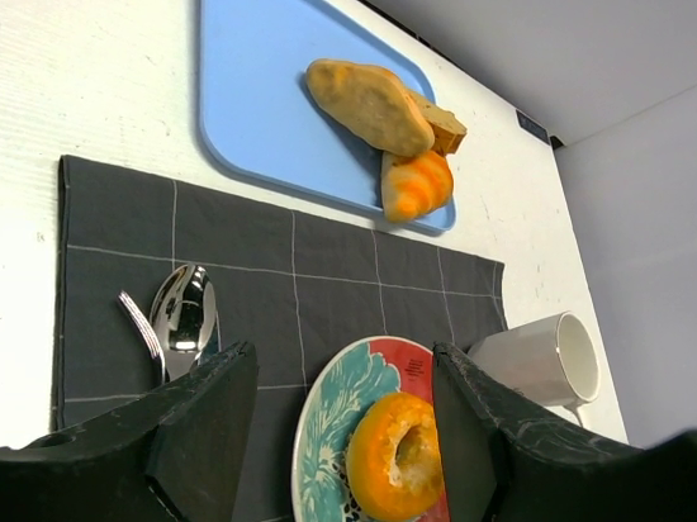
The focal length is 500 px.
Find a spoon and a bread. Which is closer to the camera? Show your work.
Spoon: at (183, 311), depth ≈ 30.1 cm
Bread: at (416, 184), depth ≈ 47.0 cm
Comparison: 30.1 < 47.0
Answer: spoon
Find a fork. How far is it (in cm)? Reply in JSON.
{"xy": [129, 304], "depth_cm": 29.0}
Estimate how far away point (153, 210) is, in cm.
32.5
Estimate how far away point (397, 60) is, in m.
0.589
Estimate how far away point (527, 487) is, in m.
0.063
